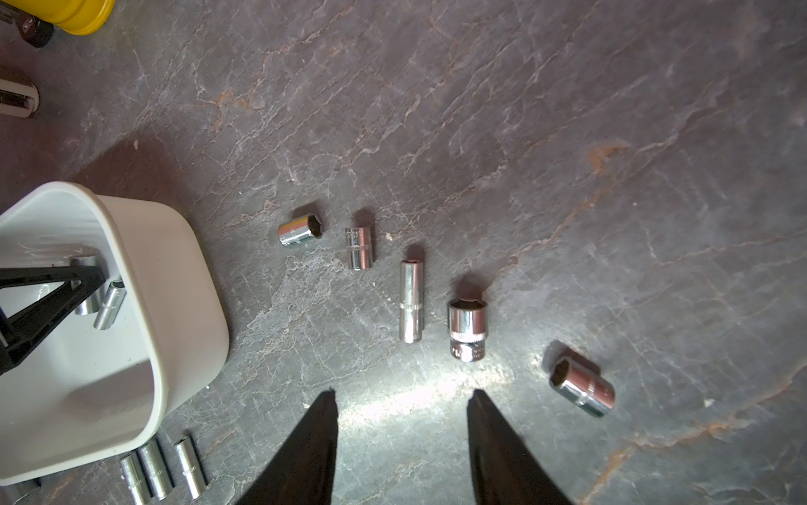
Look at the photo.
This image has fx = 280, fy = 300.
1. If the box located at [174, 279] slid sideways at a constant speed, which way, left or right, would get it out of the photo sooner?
left
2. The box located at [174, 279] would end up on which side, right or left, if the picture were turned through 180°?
right
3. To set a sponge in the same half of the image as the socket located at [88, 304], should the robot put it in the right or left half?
left
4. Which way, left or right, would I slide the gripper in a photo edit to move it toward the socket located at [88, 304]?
left
